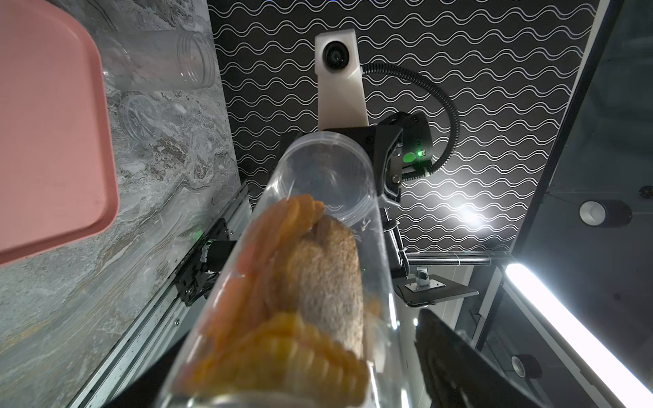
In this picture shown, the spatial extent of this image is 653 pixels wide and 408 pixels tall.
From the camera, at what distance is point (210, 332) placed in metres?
0.069

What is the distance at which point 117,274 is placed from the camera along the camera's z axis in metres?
0.303

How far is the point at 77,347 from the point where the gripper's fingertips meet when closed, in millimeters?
333

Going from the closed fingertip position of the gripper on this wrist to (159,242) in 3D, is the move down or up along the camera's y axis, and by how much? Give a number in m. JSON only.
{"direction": "down", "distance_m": 0.026}

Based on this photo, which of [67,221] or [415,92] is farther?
[415,92]

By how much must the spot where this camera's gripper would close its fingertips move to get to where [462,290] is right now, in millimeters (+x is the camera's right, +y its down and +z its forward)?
(461, 247, 650)

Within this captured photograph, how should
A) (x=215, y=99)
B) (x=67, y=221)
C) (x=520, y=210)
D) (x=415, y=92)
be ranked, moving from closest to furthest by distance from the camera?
1. (x=67, y=221)
2. (x=215, y=99)
3. (x=415, y=92)
4. (x=520, y=210)

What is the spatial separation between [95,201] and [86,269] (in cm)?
7.5

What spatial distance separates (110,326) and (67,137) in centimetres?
22.1

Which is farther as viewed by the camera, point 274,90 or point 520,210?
point 520,210

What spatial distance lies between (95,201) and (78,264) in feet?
0.220

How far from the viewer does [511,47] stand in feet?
1.874

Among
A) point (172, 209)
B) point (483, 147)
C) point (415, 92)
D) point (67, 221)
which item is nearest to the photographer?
point (67, 221)

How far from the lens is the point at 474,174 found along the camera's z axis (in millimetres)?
702

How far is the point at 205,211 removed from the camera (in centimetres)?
51.6

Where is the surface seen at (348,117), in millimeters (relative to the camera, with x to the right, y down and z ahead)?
(26, -69, 222)

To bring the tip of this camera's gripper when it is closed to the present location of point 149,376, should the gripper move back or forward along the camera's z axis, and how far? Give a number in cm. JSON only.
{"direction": "back", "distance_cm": 3.0}

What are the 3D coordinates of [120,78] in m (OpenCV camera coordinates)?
(-0.266, -0.141, 0.301)

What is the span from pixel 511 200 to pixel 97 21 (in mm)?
1011

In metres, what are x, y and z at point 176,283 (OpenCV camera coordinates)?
(-0.263, 0.152, 0.412)

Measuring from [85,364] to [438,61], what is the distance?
2.740 ft

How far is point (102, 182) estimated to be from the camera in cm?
27.9

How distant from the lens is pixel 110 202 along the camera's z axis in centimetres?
28.6

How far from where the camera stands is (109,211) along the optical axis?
11.16 inches

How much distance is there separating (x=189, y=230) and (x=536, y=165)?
3.096 feet

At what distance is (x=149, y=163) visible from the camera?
1.171 feet

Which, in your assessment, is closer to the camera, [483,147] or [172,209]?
[172,209]
